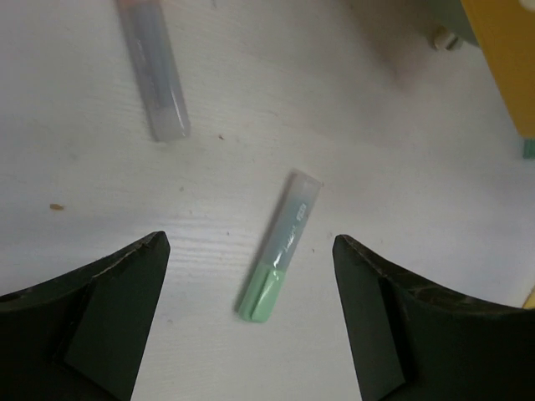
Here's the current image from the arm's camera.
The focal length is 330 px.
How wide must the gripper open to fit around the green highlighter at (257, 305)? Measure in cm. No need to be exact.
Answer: 2
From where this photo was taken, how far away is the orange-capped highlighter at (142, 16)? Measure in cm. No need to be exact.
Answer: 17
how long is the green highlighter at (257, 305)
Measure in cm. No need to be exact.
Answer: 12
